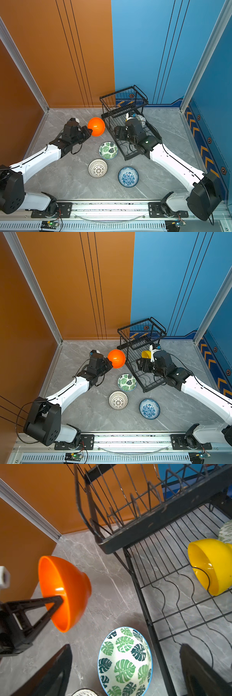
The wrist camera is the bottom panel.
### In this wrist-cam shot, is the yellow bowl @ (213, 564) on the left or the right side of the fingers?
Right.

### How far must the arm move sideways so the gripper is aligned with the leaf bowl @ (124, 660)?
Left 0.2 inches.

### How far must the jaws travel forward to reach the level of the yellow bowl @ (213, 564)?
Around 5.5 inches.

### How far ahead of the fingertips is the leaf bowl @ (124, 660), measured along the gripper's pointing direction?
Around 5.0 inches.

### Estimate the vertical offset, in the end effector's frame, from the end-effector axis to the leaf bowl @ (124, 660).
Down 8.2 inches.

